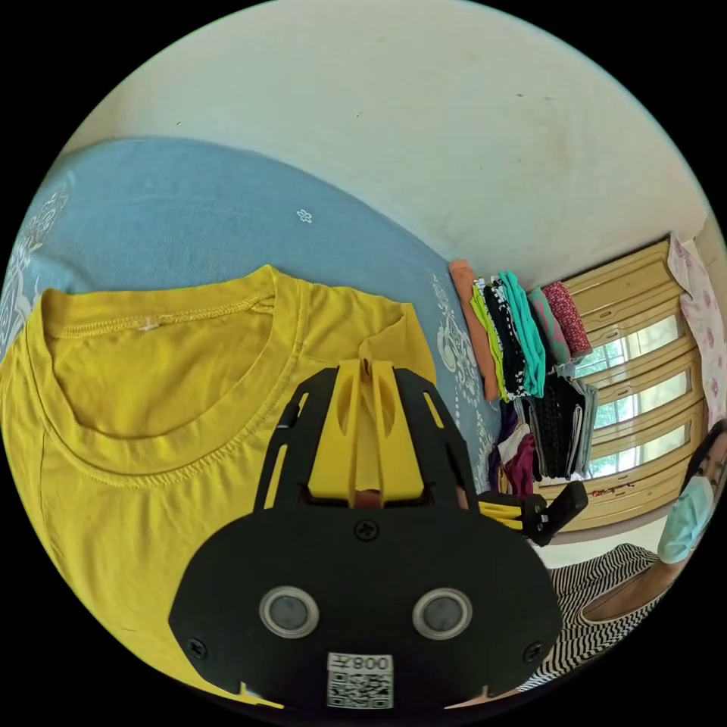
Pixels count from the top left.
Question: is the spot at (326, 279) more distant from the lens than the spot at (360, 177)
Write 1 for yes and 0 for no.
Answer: 0

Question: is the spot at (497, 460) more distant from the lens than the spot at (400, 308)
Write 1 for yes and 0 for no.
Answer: 1

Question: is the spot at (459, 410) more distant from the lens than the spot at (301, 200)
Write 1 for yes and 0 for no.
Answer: 1

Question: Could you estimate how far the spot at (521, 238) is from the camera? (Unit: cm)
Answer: 76.3 cm

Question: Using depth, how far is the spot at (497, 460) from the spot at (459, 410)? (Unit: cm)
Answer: 31.4 cm

